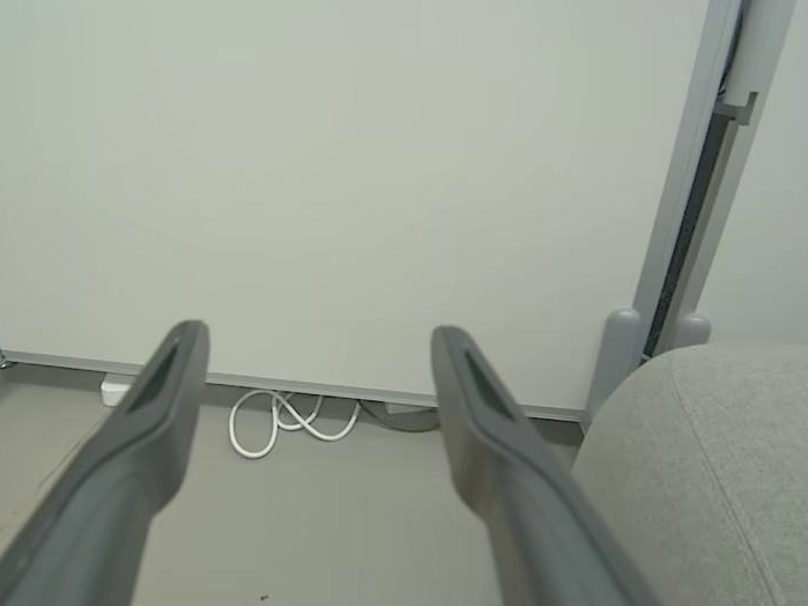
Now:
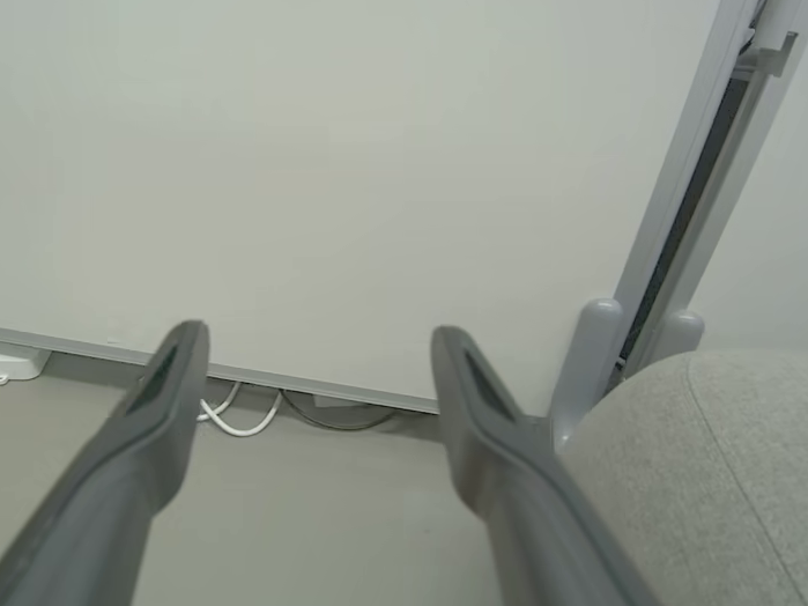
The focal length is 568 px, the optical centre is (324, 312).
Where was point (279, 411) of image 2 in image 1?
[358, 418]
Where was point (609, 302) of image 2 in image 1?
[629, 311]
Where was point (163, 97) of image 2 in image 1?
[259, 177]
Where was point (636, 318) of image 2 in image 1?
[653, 323]
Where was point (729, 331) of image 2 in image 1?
[733, 329]
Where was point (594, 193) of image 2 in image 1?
[607, 225]
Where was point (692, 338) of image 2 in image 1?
[701, 337]
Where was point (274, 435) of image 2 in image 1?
[356, 438]
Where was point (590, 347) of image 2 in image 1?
[616, 351]
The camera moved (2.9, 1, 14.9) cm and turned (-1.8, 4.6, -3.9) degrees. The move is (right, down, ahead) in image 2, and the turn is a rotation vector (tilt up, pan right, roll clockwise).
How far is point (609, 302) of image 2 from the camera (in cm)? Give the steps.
Match in image 1: (629, 311)
Lens distortion: small
Corrected for the turn = (629, 311) rotated by (1.8, -4.6, 3.9) degrees = (573, 312)
Disparity in x = 573 - 609 = -36 px
Pixels from centre = 573 - 324 = 249 px
Depth = (focal length * move right - pixels from centre * move ahead) / disparity = (568 * 2.9 - 249 * 14.9) / (-36) = (1647.2 - 3710.1) / (-36) = -2062.9 / (-36) = 57.3 cm
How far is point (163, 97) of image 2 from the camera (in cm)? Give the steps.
Match in image 1: (259, 177)
Lens distortion: small
Corrected for the turn = (259, 177) rotated by (1.8, -4.6, 3.9) degrees = (222, 150)
Disparity in x = 222 - 163 = 59 px
Pixels from centre = 222 - 324 = -102 px
Depth = (focal length * move right - pixels from centre * move ahead) / disparity = (568 * 2.9 - (-102) * 14.9) / 59 = (1647.2 - (-1519.8)) / 59 = 3167 / 59 = 53.7 cm
